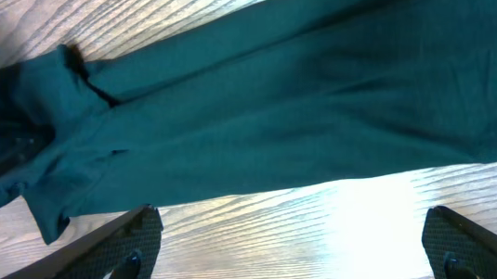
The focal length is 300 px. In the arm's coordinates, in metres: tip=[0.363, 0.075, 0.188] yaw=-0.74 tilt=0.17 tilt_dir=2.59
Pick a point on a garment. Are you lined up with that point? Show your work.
Garment: pixel (341, 83)
Going straight down, the gripper lands at: (329, 54)
Error right in the picture ~ 0.012 m
Error up in the picture ~ -0.027 m
Picture right, in the arm's axes = (cos(yaw), sin(yaw)) = (cos(-0.74), sin(-0.74)) = (0.738, -0.674)
Picture up, in the arm's axes = (-sin(yaw), cos(yaw)) = (0.674, 0.738)
Move = error right * picture right + error up * picture up = 0.012 * (0.738, -0.674) + (-0.027) * (0.674, 0.738) = (-0.009, -0.028) m
Goal = tip + move = (0.363, 0.075) + (-0.009, -0.028) = (0.354, 0.047) m
Length of the move = sqrt((-0.009)**2 + (-0.028)**2) = 0.029 m
Lined up (within 0.02 m)? 0.029 >= 0.02, so no
